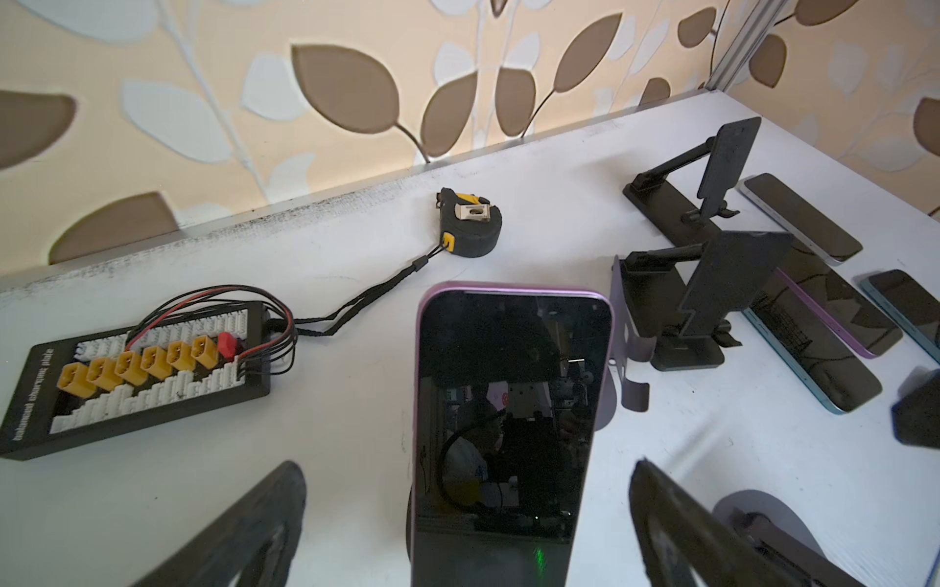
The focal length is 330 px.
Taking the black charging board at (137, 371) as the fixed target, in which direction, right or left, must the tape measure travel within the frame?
left

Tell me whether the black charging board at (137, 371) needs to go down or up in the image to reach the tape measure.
up

